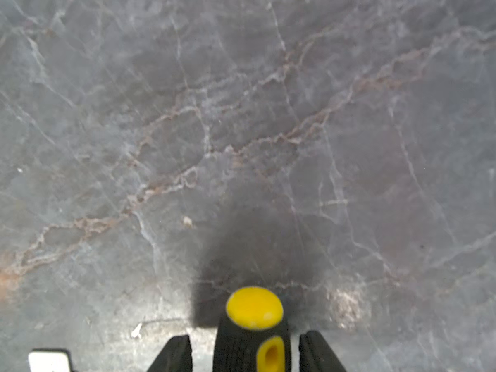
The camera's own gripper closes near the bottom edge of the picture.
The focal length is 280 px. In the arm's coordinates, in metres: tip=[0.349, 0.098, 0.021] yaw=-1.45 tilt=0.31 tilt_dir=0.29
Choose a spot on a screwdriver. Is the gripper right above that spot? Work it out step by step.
Screwdriver: pixel (252, 358)
Where the gripper would land: (246, 357)
Offset right in the image: about 0.002 m
Offset up in the image: about 0.010 m
Image right, in the arm's axes = (cos(yaw), sin(yaw)) = (cos(-1.45), sin(-1.45)) = (0.121, -0.993)
Image up, in the arm's axes = (-sin(yaw), cos(yaw)) = (0.993, 0.121)
Move = offset right * image right + offset up * image up = 0.002 * (0.121, -0.993) + 0.010 * (0.993, 0.121) = (0.010, -0.001) m
Target = tip + move = (0.349, 0.098) + (0.010, -0.001) = (0.359, 0.097) m
Distance to move = sqrt(0.010^2 + (-0.001)^2) = 0.010 m
Lined up (within 0.02 m)? 0.010 < 0.02, so yes
